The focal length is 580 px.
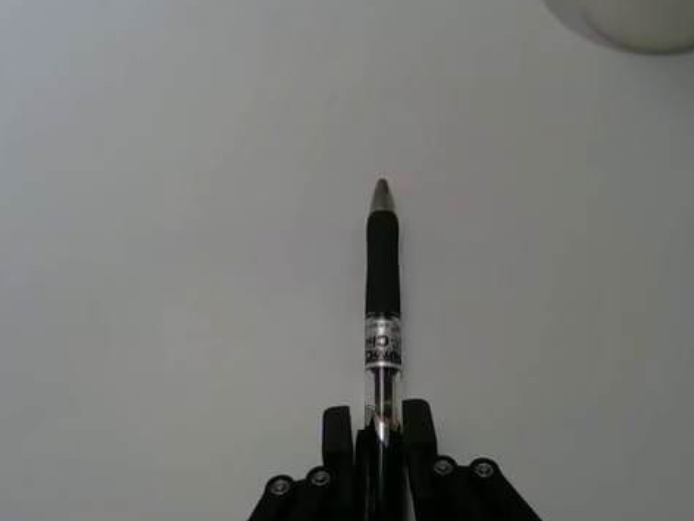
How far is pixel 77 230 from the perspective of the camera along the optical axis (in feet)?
0.672

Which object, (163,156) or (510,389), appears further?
(163,156)

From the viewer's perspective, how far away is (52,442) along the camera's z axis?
0.571 feet

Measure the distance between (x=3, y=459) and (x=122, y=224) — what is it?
0.266 ft

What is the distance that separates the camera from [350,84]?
230 mm

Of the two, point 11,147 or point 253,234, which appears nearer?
point 253,234

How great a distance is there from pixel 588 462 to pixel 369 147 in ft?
0.415

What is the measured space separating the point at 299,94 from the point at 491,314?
0.114m

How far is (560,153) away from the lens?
210 mm

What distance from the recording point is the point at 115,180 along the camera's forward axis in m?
0.213

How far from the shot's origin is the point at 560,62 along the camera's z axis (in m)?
0.231

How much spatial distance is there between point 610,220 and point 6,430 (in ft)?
0.671

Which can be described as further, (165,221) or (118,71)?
(118,71)

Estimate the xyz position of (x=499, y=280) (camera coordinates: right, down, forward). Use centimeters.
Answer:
(5.0, 0.6, 19.0)

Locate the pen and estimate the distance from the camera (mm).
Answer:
(381, 302), 183 mm

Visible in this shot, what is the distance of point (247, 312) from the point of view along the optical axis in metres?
0.190

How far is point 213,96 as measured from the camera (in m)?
0.231

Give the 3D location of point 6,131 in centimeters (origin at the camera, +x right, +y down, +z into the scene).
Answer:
(-13.4, -5.1, 22.7)
